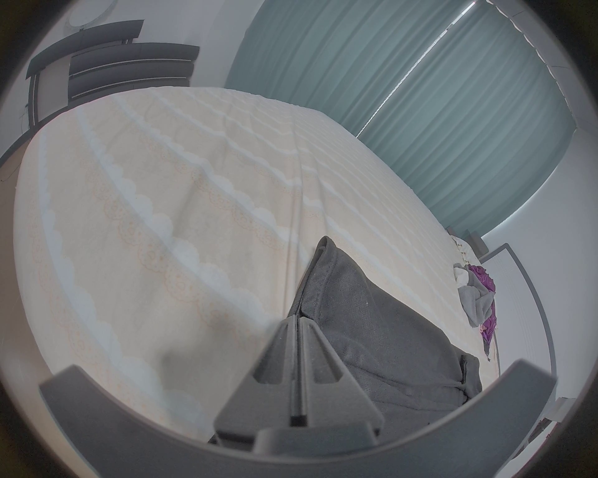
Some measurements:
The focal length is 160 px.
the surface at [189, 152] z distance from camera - 14.9 cm
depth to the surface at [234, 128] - 22.5 cm
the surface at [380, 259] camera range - 22.4 cm
